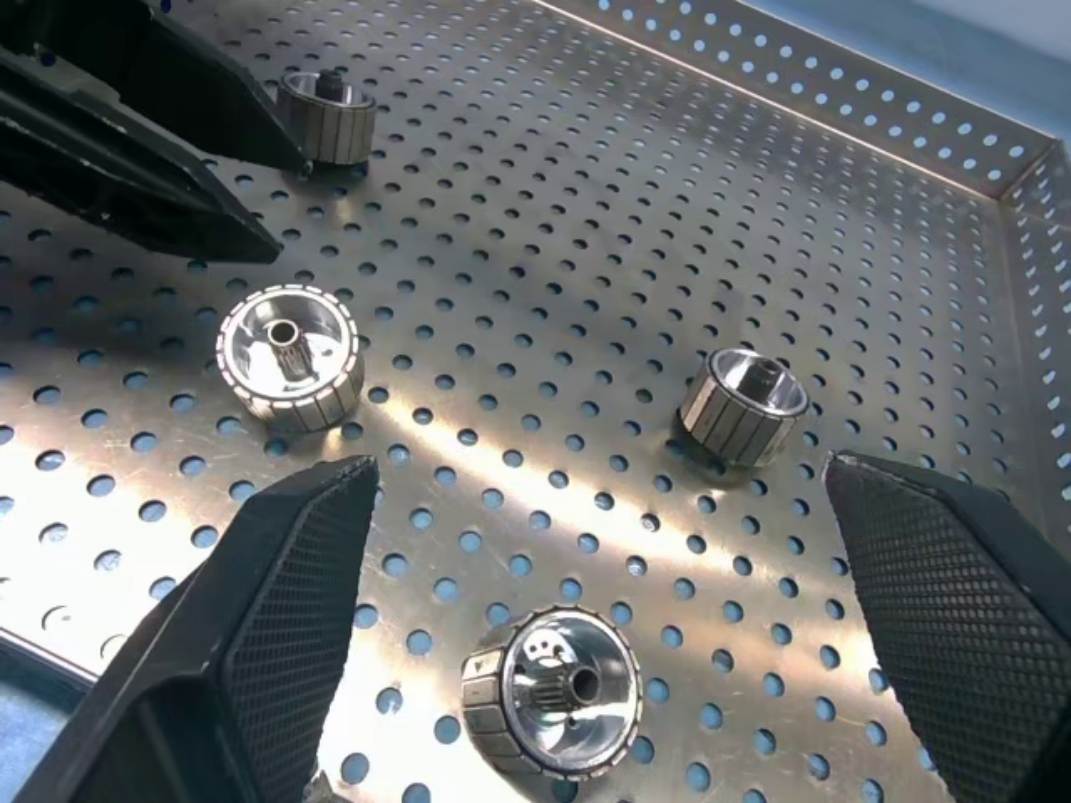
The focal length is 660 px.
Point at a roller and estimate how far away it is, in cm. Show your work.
Pixel: (556, 690)
Opposite edges: (462, 694), (641, 694)
Apparent size = 641 − 462 = 179 px
Physical size ≈ 4.0 cm
Depth = focal length × physical size / apparent size = 660 × 4.0 / 179 = 14.7 cm
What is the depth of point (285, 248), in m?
0.233
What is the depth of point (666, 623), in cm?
18.4
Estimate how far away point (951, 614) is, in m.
0.072
